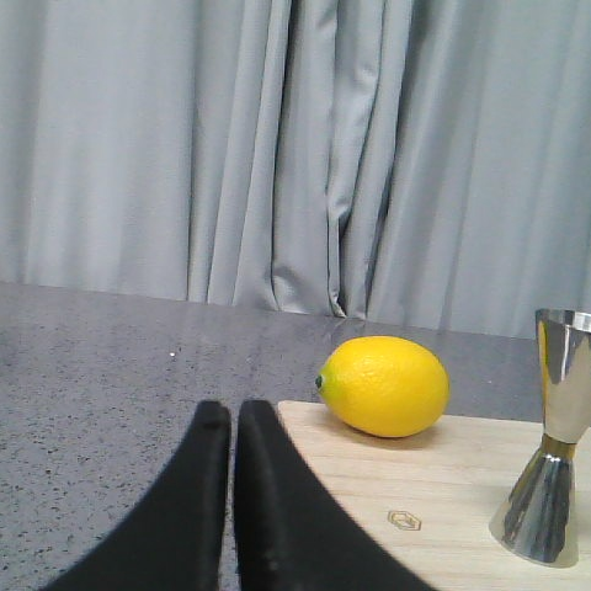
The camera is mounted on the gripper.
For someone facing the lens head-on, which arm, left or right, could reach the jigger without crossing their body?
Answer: Left.
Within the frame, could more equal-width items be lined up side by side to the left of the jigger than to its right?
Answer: Yes.
